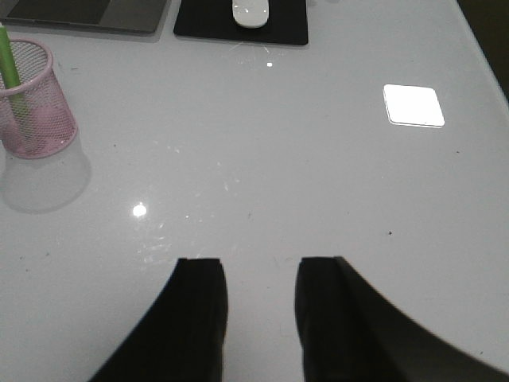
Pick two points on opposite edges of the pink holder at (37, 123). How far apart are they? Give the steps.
True size ≈ 12.3 cm
Opposite edges: (38, 42), (38, 157)
Apparent size = 157 − 42 = 115 px
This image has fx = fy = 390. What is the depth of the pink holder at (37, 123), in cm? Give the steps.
Depth = focal length × true size ÷ apparent size = 390 × 12.3 ÷ 115 = 41.7 cm
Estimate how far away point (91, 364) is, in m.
0.33
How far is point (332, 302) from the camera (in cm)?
9.2
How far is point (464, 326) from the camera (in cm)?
36.6
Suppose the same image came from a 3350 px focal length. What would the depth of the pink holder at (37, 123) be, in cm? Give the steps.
Depth = focal length × true size ÷ apparent size = 3350 × 12.3 ÷ 115 = 358.3 cm
